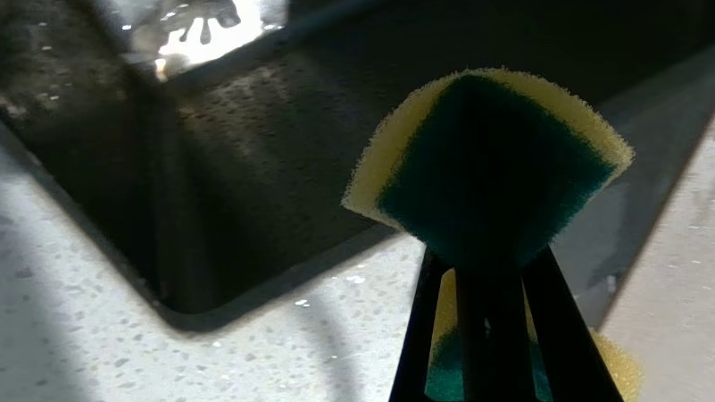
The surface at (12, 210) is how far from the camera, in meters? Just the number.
0.189

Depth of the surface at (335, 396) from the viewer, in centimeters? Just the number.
27.4

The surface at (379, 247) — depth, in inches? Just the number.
9.6

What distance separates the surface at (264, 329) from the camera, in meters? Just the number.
0.239

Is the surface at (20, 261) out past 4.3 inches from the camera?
yes

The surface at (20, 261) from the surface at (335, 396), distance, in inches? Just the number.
5.6

